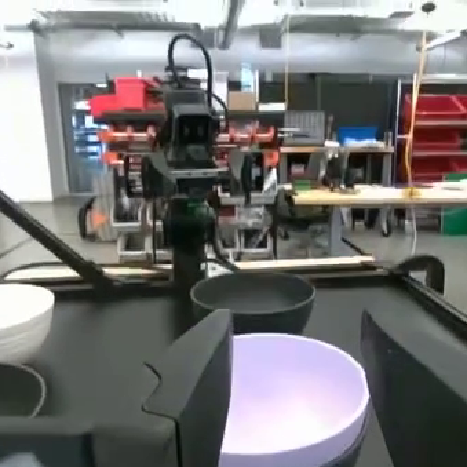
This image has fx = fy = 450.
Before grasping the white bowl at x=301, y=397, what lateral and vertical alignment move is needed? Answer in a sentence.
That's 0.027 m right and 0.175 m down.
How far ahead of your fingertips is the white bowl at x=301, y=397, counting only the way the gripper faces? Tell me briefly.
0.189 m.
